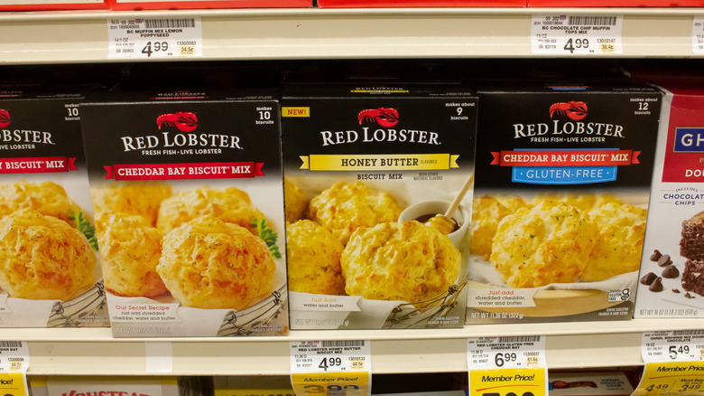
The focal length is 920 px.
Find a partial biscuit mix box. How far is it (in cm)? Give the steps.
Pixel: (189, 212)
Edges: (164, 92), (213, 334)
Size in pixels = √((213 − 164)² + (334 − 92)²) = 247 px
Real size ≈ 18.5 cm
Distance from the camera = focal length × real size ÷ size in pixels = 920 × 18.5 ÷ 247 = 68.9 cm
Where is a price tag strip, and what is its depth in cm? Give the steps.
Pixel: (154, 38)
Edges: (107, 39), (202, 37)
Size in pixels = √((202 − 107)² + (39 − 37)²) = 95 px
Real size ≈ 6.7 cm
Distance from the camera = focal length × real size ÷ size in pixels = 920 × 6.7 ÷ 95 = 64.9 cm
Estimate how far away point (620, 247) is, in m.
0.728
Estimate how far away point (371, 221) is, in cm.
71.4
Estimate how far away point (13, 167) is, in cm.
70.2
